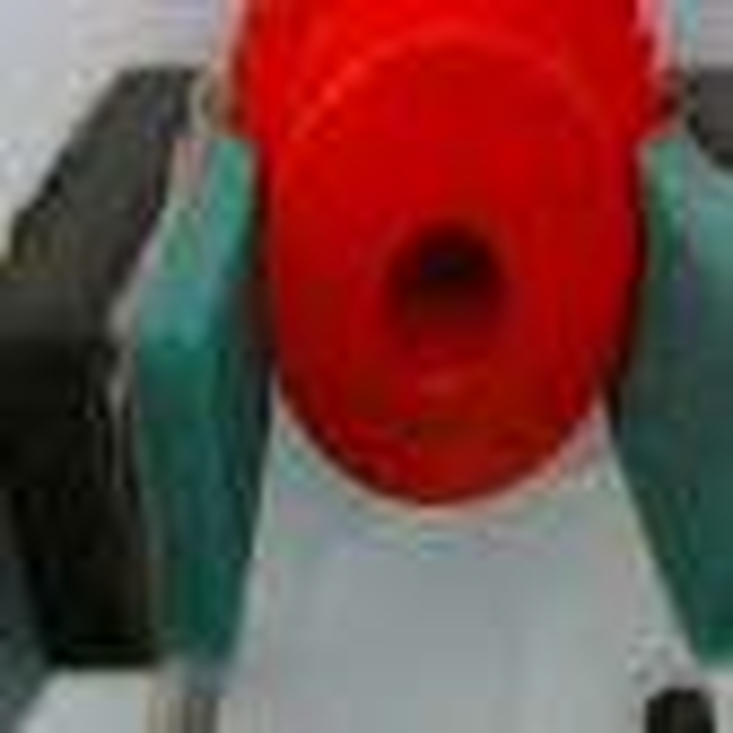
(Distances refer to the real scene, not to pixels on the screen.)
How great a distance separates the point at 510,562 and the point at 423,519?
1.68 inches

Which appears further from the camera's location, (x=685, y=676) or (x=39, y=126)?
(x=685, y=676)

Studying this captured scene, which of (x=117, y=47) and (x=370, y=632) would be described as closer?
(x=117, y=47)

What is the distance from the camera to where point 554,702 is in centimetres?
29.3

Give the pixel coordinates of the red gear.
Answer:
[440,266]

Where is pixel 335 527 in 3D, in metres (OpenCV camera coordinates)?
(-0.014, 0.065, 0.262)

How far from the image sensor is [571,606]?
0.270 m

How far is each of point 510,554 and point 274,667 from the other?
0.411 ft

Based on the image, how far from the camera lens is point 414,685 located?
29.0cm

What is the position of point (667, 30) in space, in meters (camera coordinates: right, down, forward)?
(0.105, -0.120, 0.203)

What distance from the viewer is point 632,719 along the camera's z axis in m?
0.299

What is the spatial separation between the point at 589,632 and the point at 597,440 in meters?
0.097

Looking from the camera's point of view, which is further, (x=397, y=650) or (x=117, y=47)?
(x=397, y=650)

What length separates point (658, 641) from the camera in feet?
0.930

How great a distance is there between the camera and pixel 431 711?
297 millimetres

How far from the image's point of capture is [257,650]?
0.287 meters

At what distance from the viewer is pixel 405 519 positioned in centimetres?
25.9
